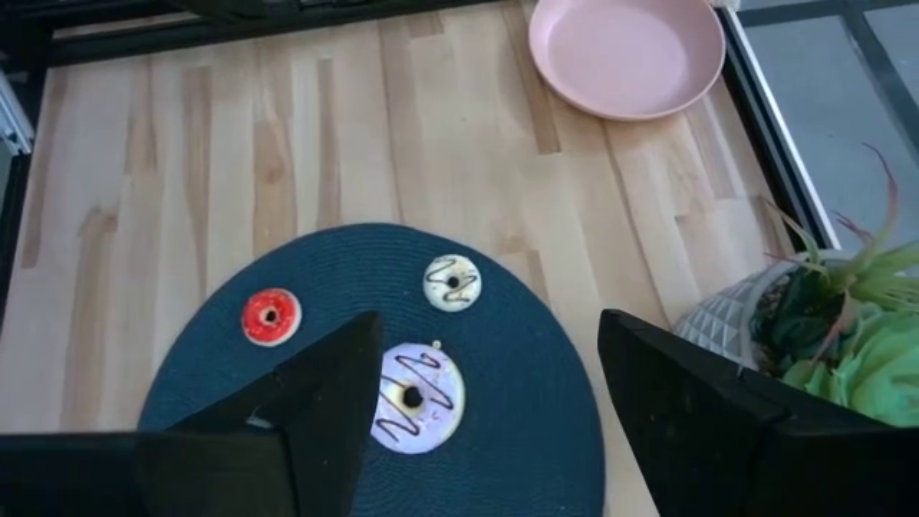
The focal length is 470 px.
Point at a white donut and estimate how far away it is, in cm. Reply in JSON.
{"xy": [422, 388], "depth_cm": 36.5}
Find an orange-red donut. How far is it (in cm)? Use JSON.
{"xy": [273, 315], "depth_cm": 40.2}
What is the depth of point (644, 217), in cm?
43.4
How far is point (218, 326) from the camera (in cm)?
40.7
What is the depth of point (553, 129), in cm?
46.7
